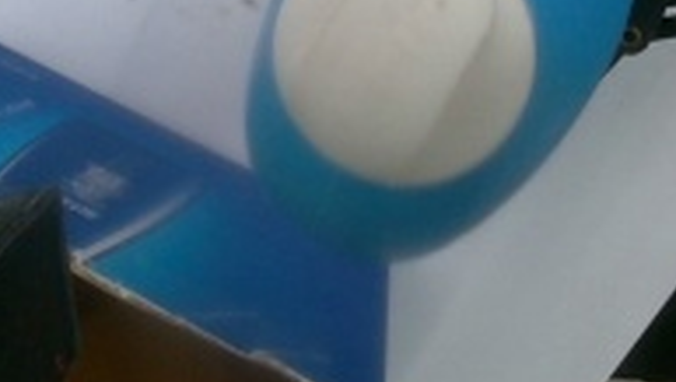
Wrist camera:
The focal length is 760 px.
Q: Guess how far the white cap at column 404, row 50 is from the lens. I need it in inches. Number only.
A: 3.3
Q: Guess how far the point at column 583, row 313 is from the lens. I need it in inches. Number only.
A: 15.7
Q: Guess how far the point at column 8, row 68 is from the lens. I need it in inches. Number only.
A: 13.7
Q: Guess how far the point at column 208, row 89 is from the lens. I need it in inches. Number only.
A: 14.8
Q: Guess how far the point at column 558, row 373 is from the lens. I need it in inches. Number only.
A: 16.1
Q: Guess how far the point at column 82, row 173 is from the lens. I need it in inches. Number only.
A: 11.2
